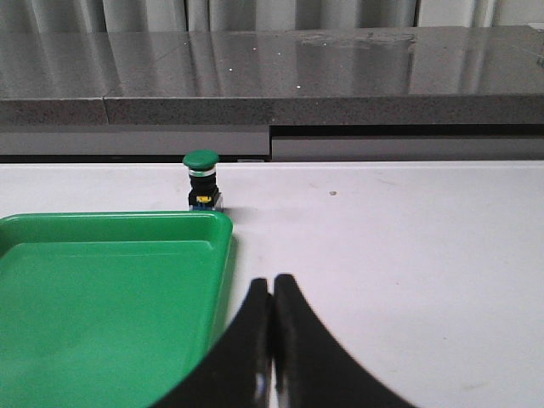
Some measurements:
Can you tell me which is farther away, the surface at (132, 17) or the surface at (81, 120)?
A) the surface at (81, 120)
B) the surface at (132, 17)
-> B
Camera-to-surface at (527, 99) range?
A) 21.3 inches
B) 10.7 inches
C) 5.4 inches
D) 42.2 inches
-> A
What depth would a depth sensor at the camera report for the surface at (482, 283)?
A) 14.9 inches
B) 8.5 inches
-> A
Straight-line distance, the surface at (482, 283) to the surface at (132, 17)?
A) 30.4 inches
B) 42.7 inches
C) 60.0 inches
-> B
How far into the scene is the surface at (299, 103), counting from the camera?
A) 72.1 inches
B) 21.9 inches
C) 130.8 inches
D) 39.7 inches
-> B
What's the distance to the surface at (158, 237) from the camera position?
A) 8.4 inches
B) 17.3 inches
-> B
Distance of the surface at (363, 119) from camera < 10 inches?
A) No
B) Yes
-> A
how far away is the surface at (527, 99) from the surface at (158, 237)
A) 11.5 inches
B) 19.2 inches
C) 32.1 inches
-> B
